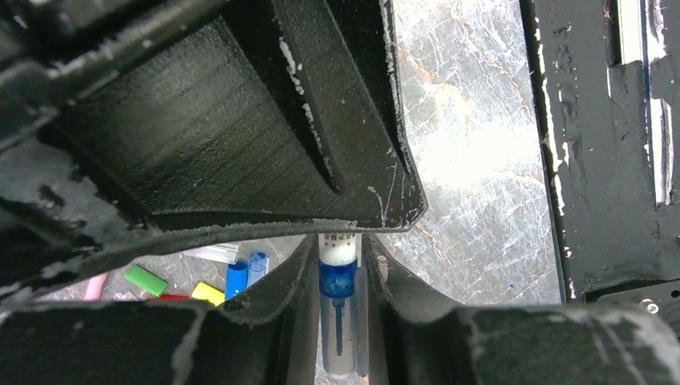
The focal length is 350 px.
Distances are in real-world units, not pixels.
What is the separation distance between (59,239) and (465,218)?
0.784 feet

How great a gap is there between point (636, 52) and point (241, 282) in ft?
0.995

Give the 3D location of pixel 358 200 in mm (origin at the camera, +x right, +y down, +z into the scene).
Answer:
(3, 2, 87)

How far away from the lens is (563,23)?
21.0cm

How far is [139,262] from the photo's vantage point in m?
0.275

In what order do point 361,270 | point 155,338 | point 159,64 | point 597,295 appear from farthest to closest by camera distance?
point 597,295, point 361,270, point 159,64, point 155,338

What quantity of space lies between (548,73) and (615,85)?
1.67 inches

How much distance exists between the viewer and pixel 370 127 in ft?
0.274

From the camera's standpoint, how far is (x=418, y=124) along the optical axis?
0.762 feet

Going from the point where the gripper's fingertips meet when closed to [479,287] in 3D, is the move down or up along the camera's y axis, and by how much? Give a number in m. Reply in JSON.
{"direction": "down", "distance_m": 0.053}

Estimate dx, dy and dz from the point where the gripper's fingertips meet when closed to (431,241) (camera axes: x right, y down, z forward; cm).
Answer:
(6.5, 1.6, 10.5)

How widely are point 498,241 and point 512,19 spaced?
0.148 m

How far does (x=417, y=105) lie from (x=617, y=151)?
0.447ft

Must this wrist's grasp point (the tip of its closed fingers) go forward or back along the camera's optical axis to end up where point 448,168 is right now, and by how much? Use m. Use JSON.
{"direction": "forward", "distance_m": 0.090}

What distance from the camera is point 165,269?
274mm

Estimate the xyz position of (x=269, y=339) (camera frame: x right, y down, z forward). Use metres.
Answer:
(-0.010, 0.019, 0.046)

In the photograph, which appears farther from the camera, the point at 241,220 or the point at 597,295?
the point at 597,295

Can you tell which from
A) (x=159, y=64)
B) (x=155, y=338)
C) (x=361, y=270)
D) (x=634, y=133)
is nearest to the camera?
(x=155, y=338)

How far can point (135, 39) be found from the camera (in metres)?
0.041

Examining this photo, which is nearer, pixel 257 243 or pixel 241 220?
pixel 241 220

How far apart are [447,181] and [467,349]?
219mm

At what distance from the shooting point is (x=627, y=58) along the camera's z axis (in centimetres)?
21.2

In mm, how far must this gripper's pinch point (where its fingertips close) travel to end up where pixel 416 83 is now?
127

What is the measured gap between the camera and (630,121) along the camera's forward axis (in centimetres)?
22.2

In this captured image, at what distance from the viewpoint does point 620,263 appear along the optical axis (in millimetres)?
248

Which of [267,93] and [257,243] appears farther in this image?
[257,243]

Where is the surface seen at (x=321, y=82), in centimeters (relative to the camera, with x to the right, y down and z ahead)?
(-0.5, -2.3, 7.2)
